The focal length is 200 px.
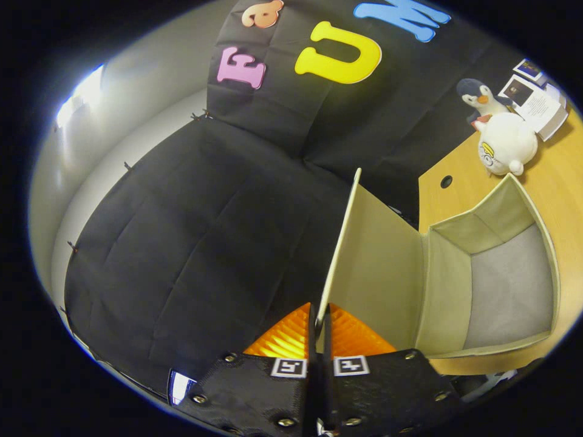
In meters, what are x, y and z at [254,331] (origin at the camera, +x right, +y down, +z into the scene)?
(-0.147, 0.449, 0.587)

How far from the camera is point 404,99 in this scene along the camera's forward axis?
532mm

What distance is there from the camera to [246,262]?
2.326 feet

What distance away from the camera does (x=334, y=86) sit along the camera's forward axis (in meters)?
0.63

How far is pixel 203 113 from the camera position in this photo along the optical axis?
110.5 cm

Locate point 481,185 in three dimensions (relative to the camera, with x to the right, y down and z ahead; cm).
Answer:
(50.8, -11.4, 34.9)

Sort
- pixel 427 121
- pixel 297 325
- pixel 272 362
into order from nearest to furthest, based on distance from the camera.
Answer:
pixel 272 362, pixel 297 325, pixel 427 121

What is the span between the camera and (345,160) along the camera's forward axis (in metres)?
0.93

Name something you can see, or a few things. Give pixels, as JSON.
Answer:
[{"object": "storage box", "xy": [489, 285]}]

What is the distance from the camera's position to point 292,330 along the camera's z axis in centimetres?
9.9

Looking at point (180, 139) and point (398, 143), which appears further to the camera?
point (180, 139)

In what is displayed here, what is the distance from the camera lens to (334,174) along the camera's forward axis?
1.01 metres

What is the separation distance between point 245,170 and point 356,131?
545 mm

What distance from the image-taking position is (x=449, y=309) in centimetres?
20.9

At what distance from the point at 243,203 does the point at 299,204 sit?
0.24 metres

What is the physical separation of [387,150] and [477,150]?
0.42 m

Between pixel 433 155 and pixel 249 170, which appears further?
pixel 249 170

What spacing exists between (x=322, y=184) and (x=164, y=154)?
34.06 inches
